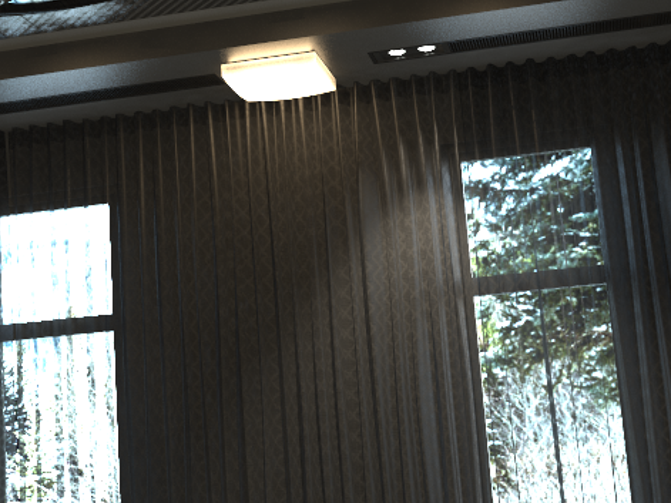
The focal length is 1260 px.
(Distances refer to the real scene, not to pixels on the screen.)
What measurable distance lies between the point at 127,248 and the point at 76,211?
40 centimetres

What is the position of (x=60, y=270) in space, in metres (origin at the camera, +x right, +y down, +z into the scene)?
(-1.54, 0.10, 7.08)

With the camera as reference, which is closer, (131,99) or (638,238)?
(638,238)

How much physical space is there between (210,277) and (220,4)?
62.7 inches

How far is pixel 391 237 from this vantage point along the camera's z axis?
6.67 m

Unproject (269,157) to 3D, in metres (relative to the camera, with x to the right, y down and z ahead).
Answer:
(-0.36, -0.51, 6.89)

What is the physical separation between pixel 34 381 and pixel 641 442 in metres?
3.25

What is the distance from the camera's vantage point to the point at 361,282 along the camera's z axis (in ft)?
22.3

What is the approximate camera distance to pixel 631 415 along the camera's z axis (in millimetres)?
6266

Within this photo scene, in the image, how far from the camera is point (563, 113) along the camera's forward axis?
21.9 feet

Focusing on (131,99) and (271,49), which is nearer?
(271,49)

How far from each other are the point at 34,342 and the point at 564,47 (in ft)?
10.8

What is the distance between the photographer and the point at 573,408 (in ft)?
20.9

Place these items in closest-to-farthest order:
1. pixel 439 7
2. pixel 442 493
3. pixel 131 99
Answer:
pixel 439 7 < pixel 442 493 < pixel 131 99

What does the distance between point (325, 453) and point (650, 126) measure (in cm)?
240

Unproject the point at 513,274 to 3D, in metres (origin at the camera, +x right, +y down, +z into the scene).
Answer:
(0.92, 0.12, 6.54)

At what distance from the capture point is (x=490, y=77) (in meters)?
6.69

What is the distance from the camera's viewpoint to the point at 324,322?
6809mm

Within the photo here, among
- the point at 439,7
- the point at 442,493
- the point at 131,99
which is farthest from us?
the point at 131,99

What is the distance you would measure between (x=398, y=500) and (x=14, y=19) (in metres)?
3.10

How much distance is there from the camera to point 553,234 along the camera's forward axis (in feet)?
21.3

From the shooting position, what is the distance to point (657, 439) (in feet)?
20.5

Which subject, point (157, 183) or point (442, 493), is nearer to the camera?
point (442, 493)
